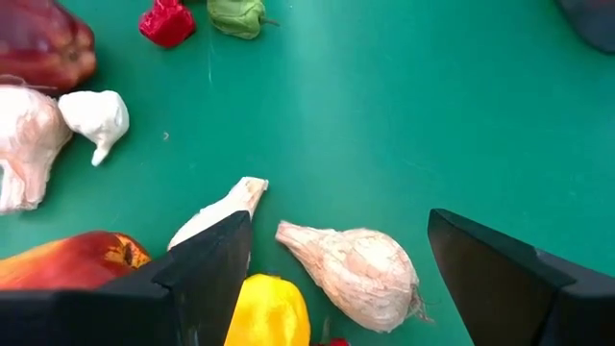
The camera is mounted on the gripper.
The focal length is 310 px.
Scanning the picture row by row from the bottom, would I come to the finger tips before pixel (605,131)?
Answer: Yes.
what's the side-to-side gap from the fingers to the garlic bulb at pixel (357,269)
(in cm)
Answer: 1.1 cm right.
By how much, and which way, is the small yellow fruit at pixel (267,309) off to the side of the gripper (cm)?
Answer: 2.6 cm left.
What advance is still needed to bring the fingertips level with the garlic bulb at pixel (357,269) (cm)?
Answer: 1.4 cm.
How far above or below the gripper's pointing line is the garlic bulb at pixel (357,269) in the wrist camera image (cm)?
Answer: 2.8 cm down.
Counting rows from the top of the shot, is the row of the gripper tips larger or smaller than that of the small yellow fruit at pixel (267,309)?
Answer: Smaller.
